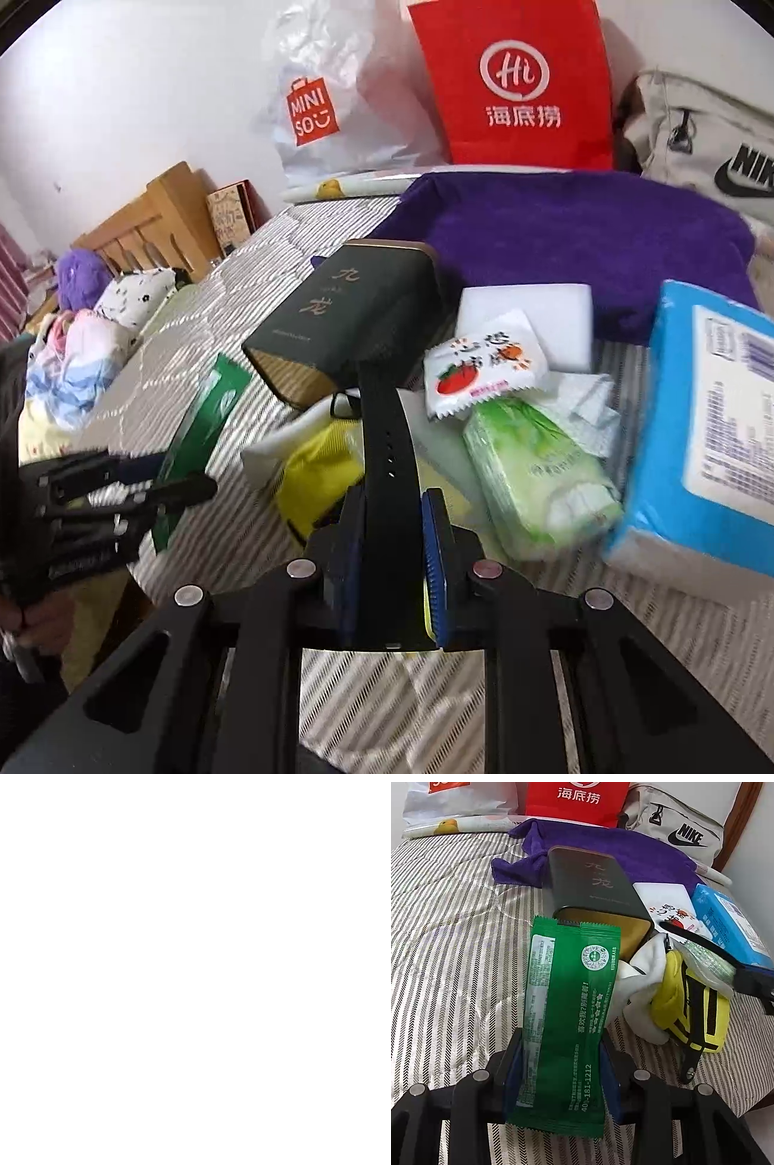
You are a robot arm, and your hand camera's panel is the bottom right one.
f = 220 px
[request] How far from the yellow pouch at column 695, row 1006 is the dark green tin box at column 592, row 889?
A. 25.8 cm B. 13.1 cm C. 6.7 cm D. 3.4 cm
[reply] B
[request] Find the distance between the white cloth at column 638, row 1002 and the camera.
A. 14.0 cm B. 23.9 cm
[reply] A
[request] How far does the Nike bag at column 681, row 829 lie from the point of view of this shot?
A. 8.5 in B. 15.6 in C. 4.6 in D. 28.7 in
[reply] B
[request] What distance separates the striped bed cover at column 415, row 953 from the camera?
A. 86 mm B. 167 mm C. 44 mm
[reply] B
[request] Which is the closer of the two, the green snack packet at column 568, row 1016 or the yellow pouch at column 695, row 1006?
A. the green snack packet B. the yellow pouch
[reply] A
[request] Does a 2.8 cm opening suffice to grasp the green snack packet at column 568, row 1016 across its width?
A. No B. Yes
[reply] A
